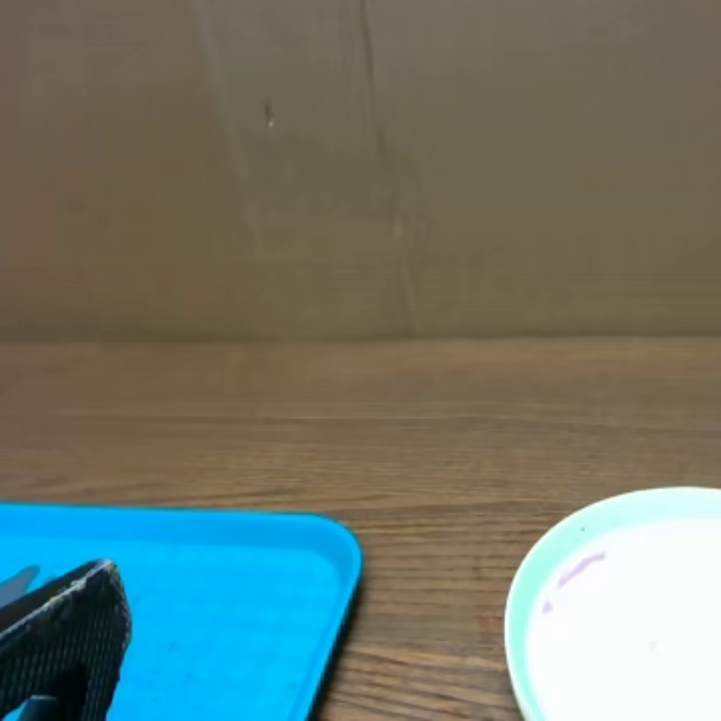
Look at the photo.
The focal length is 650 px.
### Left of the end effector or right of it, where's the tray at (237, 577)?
Left

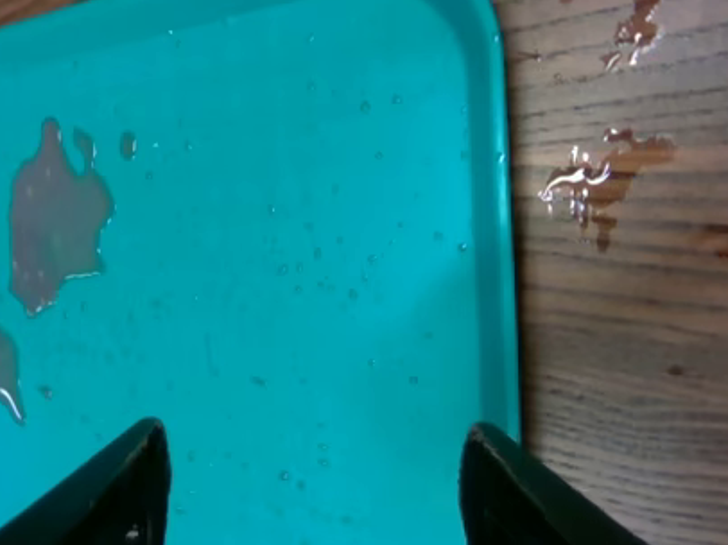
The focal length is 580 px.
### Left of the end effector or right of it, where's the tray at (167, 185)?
Left

